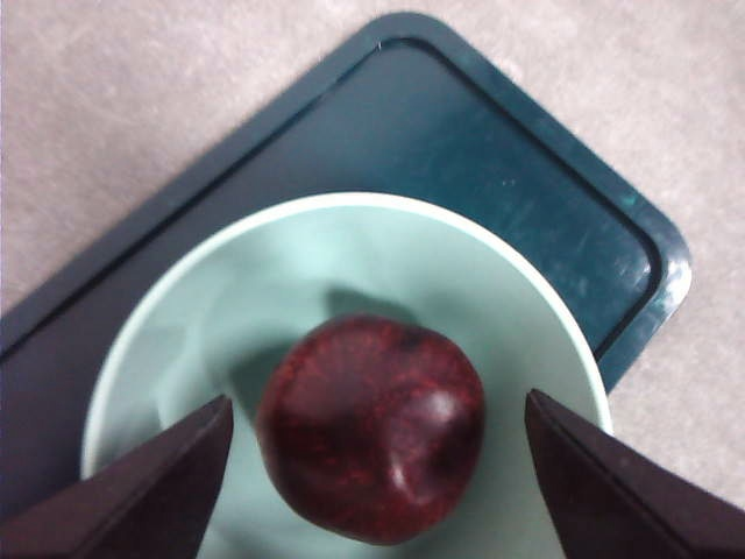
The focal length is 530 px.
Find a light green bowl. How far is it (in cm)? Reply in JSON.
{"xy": [348, 232], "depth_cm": 15.7}
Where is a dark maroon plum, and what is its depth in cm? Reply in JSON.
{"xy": [373, 431], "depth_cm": 12.1}
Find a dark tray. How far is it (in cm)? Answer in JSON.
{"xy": [466, 129], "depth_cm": 21.2}
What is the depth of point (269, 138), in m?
0.202
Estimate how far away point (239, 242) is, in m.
0.143
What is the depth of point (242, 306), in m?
0.164
